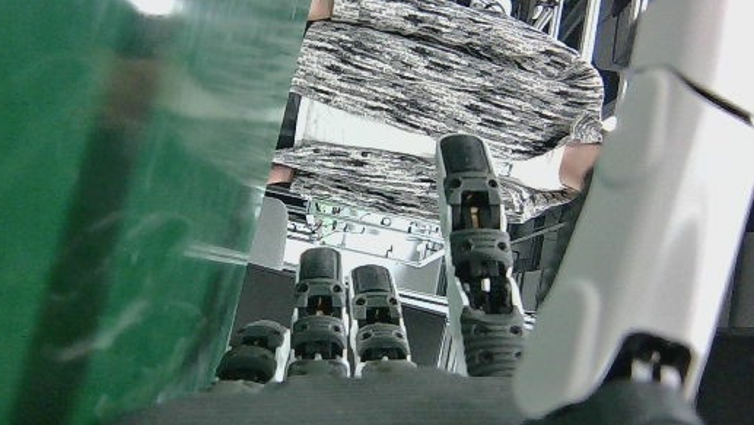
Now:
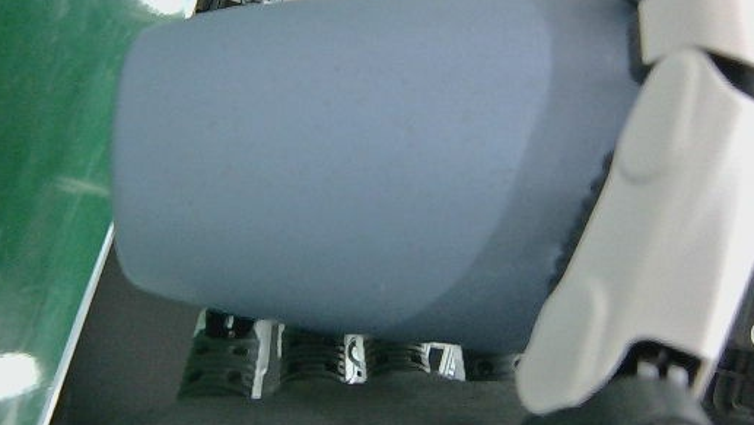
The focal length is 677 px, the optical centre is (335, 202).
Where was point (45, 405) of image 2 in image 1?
out of view
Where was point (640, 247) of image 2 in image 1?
moved
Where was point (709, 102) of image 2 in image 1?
moved
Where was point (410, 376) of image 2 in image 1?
on the gripper
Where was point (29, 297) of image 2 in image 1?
hidden
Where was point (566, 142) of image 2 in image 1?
out of view
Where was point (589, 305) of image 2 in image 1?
on the gripper
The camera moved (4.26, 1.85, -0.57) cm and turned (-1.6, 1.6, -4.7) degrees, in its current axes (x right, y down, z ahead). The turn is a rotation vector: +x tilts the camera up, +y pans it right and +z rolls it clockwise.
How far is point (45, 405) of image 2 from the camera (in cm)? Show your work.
In image 1: out of view, so can't triangulate
Estimated depth ~ 27.7 cm
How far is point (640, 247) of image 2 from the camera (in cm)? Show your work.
In image 1: it moved, so can't triangulate
Estimated depth ~ 6.8 cm
